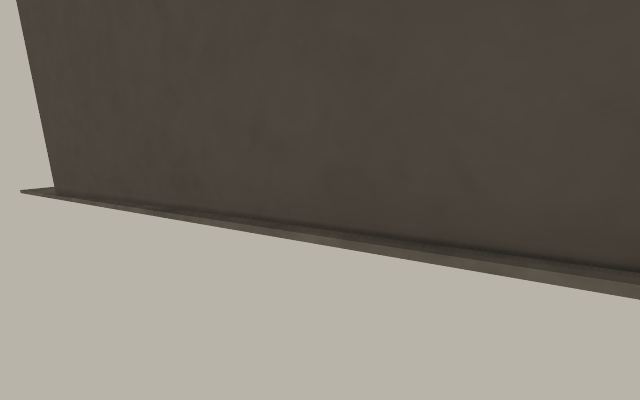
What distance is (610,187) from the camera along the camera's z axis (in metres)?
0.979

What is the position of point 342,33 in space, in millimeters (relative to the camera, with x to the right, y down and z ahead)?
(113, -835, 1385)

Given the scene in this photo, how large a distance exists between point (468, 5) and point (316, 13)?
72.4 cm

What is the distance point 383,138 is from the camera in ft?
4.488

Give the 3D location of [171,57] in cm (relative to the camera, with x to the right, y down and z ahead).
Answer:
(-113.0, -108.4, 210.2)

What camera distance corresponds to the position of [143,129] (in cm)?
247.0

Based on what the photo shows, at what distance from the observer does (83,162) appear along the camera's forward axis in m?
3.251

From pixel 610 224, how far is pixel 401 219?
0.749 m

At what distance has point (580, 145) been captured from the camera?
1.001m

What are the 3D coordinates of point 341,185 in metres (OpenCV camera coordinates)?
(0.119, -0.080, 1.533)

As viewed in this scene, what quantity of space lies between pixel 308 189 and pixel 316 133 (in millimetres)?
330

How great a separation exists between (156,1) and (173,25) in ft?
0.888

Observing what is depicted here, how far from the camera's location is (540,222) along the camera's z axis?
110.0 centimetres

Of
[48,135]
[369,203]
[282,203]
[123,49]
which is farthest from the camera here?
[48,135]

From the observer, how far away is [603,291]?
37.20 inches

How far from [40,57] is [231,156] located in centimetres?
346.1

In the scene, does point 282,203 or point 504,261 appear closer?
point 504,261

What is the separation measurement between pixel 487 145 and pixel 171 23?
7.446 feet

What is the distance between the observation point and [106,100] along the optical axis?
2.724 meters

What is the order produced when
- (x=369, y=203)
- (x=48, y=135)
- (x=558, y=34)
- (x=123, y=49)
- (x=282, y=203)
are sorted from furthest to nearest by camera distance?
1. (x=48, y=135)
2. (x=123, y=49)
3. (x=282, y=203)
4. (x=369, y=203)
5. (x=558, y=34)

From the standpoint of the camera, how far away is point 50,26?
10.151 ft

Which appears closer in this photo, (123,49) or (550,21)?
(550,21)

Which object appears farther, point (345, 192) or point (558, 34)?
point (345, 192)
